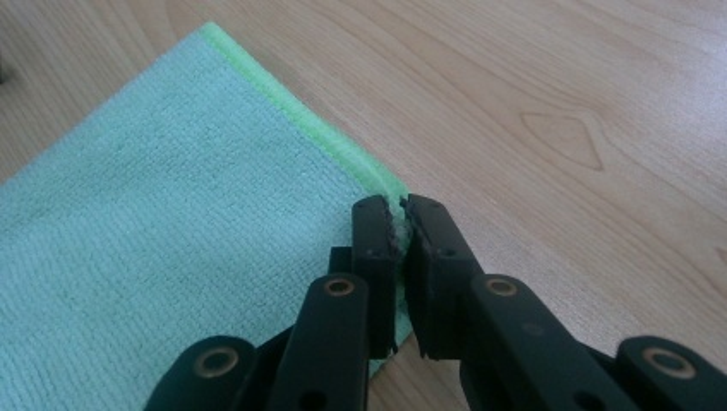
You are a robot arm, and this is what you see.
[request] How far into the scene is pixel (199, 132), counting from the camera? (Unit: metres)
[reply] It's about 0.118m away.
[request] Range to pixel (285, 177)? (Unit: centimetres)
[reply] About 10.6cm from the camera.
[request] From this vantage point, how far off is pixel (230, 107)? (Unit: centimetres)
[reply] Depth: 12.2cm.
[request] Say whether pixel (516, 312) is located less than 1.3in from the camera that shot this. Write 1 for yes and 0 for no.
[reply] 0
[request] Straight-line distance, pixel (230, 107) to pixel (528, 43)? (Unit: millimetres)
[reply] Roughly 110mm in a straight line.
